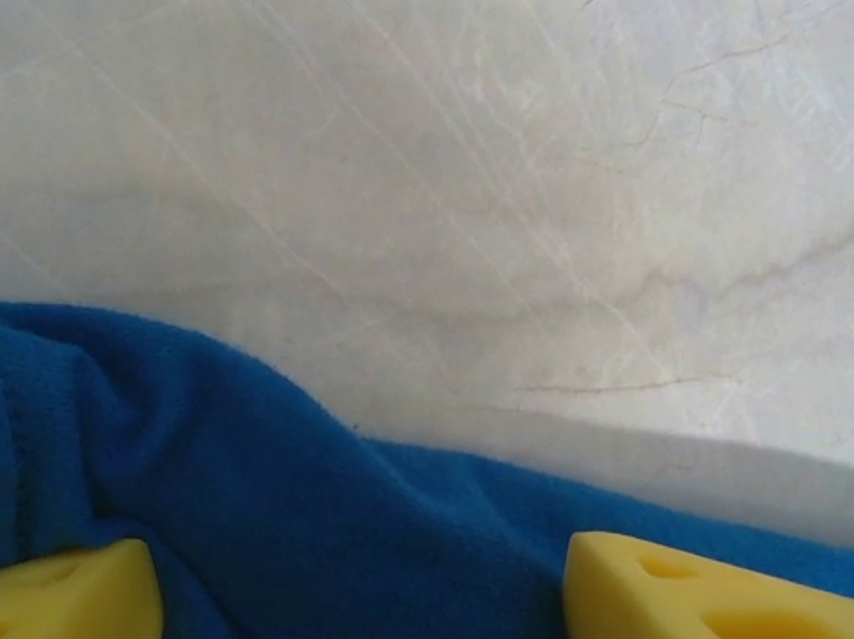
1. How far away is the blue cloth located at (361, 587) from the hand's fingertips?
~0.3 centimeters
